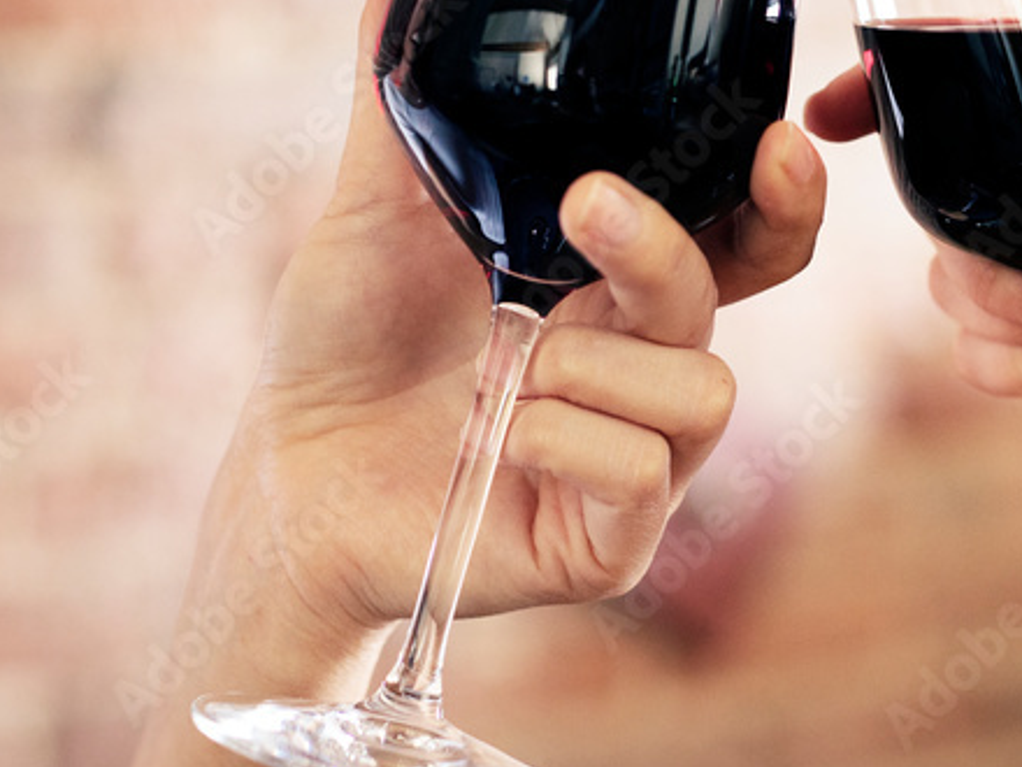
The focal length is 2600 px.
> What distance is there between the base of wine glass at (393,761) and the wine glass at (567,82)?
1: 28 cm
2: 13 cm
2
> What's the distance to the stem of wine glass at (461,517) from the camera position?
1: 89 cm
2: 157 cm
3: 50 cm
3
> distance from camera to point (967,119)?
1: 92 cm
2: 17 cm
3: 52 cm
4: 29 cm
3
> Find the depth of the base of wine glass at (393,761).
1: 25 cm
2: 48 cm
2
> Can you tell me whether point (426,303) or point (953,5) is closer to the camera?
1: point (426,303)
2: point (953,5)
2
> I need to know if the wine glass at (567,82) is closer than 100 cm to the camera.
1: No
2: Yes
2
